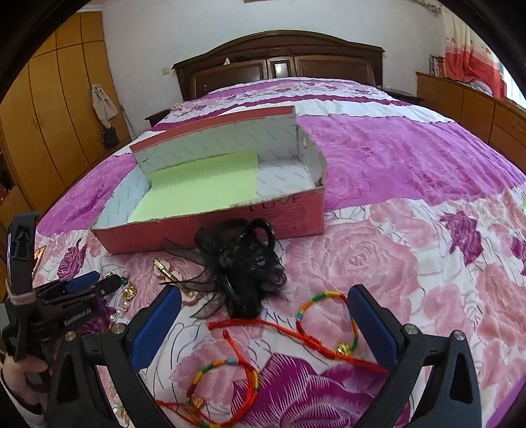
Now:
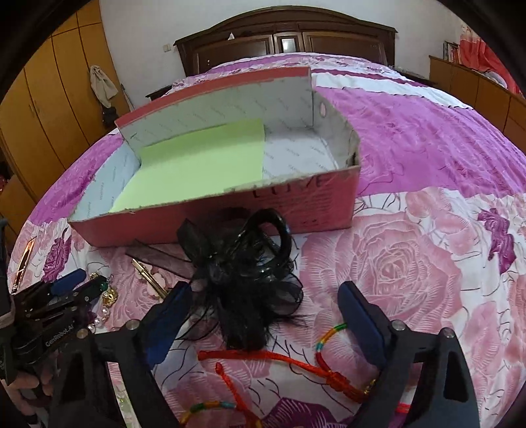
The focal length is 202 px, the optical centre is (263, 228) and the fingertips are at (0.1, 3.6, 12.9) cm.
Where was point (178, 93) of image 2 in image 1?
[186, 126]
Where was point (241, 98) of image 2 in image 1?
[238, 133]
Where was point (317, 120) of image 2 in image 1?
[301, 150]
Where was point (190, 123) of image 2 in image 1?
[195, 152]
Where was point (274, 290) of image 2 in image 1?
[264, 275]
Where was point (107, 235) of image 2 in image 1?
[128, 241]
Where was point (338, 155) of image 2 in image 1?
[315, 179]
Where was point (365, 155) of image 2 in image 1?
[339, 177]
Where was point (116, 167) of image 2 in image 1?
[130, 187]
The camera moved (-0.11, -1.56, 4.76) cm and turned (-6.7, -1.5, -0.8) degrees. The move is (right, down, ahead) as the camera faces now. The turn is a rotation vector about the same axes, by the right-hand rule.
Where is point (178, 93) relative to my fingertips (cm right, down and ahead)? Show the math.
Same point in image 1: (186, 126)
Lens distortion: too large to triangulate
Depth by eye ≈ 18.6 cm
Right of the camera ≈ -10.3 cm
Down from the camera ≈ -16.1 cm
From the fingertips = (right, down, depth) − fingertips = (-10.3, -16.1, 18.6) − (0.1, 3.6, 12.9) = (-10.4, -19.7, 5.7) cm
Between the fingers? no
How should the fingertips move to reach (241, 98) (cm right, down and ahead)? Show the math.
Same point in image 1: (238, 133)
Lens distortion: too large to triangulate
Depth by eye ≈ 19.7 cm
Right of the camera ≈ -2.6 cm
Down from the camera ≈ -14.9 cm
From the fingertips = (right, down, depth) − fingertips = (-2.6, -14.9, 19.7) − (0.1, 3.6, 12.9) = (-2.7, -18.5, 6.8) cm
Between the fingers? no
